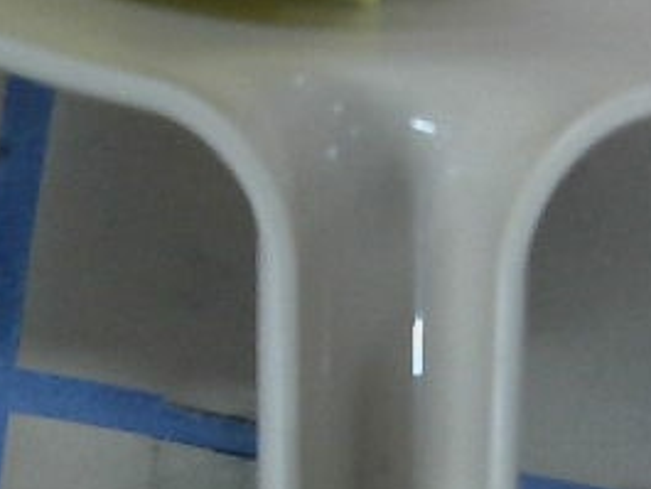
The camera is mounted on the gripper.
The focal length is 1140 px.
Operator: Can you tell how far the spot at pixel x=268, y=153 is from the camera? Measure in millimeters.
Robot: 142
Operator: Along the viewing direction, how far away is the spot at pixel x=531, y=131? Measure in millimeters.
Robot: 144
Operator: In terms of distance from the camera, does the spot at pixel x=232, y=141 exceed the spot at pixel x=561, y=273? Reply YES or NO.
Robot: NO
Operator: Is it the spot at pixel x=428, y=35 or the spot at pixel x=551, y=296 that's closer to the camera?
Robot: spot at pixel x=428, y=35
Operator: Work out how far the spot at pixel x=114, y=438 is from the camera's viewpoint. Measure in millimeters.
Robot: 237
